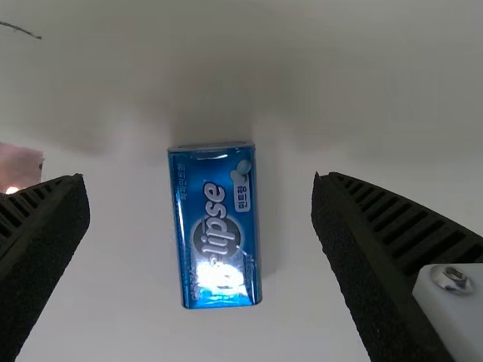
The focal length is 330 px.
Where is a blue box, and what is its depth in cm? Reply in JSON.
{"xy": [216, 228], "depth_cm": 14.7}
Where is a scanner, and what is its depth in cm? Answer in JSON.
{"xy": [17, 170], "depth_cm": 16.5}
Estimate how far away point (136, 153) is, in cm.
16.5
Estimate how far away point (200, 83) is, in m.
0.161
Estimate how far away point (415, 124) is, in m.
0.165
